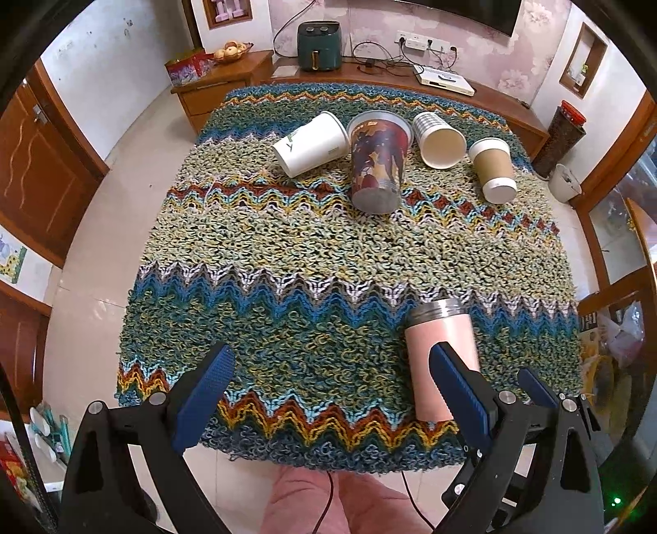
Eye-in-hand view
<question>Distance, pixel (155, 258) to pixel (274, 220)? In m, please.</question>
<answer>Around 0.176 metres, point to point.</answer>
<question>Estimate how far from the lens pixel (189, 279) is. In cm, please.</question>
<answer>Maybe 27.5 centimetres.</answer>
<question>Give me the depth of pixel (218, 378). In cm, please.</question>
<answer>The camera is 9.5 centimetres from pixel (218, 378).</answer>
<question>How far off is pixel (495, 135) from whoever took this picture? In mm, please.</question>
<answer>I'd say 380 millimetres.</answer>
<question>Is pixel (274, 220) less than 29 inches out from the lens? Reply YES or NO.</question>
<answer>YES</answer>
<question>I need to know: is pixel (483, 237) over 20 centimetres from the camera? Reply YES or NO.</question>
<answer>YES</answer>
